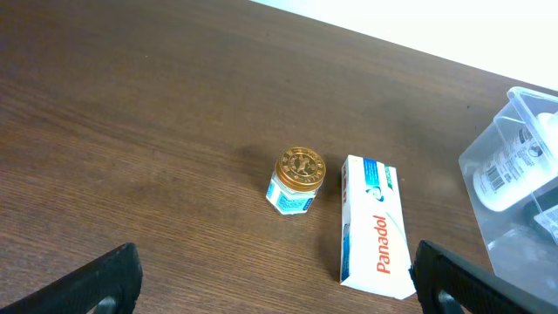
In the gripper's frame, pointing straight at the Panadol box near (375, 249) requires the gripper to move down.
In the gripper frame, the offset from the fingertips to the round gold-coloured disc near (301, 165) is 1.7 cm right, 3.2 cm down and 12.8 cm forward.
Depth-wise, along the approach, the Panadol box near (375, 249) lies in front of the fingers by 9.3 cm.
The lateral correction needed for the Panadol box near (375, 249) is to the right.
